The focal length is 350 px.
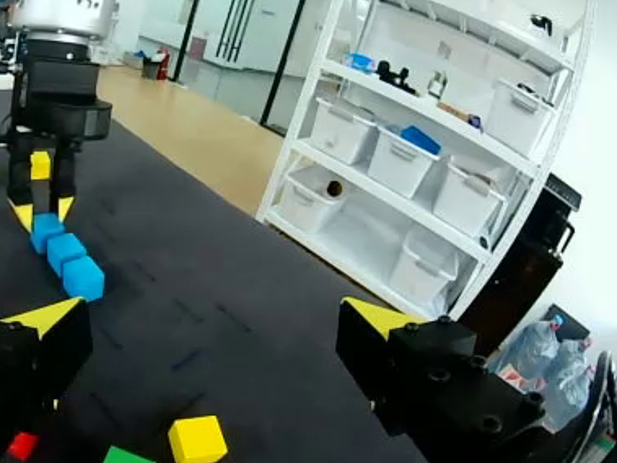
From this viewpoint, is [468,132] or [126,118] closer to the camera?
[468,132]

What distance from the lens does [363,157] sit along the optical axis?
1.610 meters

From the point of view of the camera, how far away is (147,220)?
1.321 feet

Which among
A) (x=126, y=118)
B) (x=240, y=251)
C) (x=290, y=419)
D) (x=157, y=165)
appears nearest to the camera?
(x=290, y=419)

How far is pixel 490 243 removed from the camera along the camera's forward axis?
1451 mm

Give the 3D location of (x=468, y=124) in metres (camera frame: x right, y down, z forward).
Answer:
(0.665, -0.392, 1.241)

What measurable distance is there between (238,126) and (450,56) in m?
2.274

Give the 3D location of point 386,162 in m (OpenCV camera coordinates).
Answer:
(0.346, -0.287, 1.451)

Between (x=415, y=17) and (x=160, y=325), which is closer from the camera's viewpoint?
(x=160, y=325)

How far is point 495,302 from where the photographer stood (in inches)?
59.34

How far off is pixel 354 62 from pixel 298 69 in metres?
2.012

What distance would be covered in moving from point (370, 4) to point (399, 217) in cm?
121.5

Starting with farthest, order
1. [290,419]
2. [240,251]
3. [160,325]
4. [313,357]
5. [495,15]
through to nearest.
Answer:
1. [495,15]
2. [240,251]
3. [313,357]
4. [160,325]
5. [290,419]

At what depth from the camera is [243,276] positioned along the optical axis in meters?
0.399

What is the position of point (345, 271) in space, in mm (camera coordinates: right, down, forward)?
(185, 194, 1668)

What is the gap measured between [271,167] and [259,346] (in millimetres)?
2495

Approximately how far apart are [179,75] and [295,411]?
4.399 m

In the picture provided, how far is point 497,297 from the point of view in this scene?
150.0 cm

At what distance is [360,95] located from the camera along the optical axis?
1.820 meters

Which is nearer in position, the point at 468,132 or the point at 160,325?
the point at 160,325

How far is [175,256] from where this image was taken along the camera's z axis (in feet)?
1.227

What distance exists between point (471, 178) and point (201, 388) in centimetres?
135.2

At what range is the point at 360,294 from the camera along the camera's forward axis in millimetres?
464
